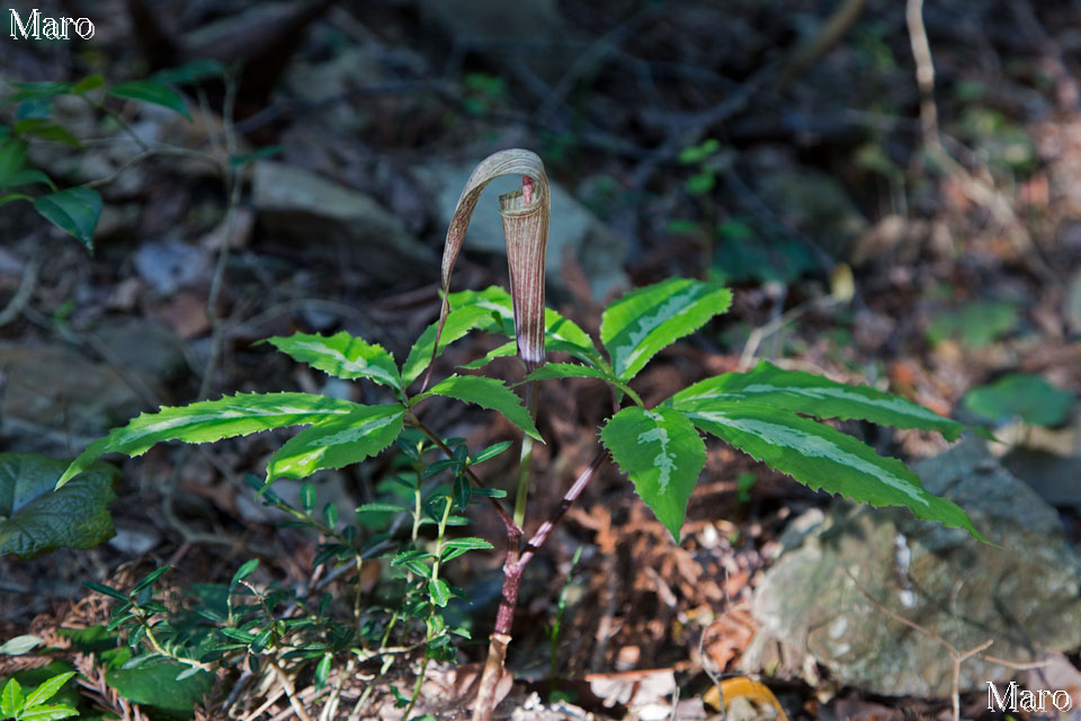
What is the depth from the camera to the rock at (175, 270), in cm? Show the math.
Opposite edges: (133, 263), (210, 263)
Actual size across the line of sight ≈ 5.8 cm
Size in the image = 210 - 133 = 77 px
Focal length ≈ 2160 px
Distance from the camera = focal length × actual size / size in the image = 2160 × 5.8 / 77 = 162.7 cm
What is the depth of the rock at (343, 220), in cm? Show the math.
Opposite edges: (252, 187), (436, 263)
Actual size across the line of sight ≈ 15.5 cm
Size in the image = √((436 - 252)² + (263 - 187)²) = 199 px
Distance from the camera = focal length × actual size / size in the image = 2160 × 15.5 / 199 = 168.2 cm
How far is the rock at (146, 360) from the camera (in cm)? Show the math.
Opposite edges: (103, 325), (184, 378)
Actual size across the line of sight ≈ 6.0 cm
Size in the image = √((184 - 103)² + (378 - 325)²) = 97 px
Distance from the camera = focal length × actual size / size in the image = 2160 × 6.0 / 97 = 133.6 cm
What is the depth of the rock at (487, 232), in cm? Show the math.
Opposite edges: (436, 194), (628, 279)
Actual size across the line of sight ≈ 17.9 cm
Size in the image = √((628 - 436)² + (279 - 194)²) = 210 px
Distance from the camera = focal length × actual size / size in the image = 2160 × 17.9 / 210 = 184.1 cm
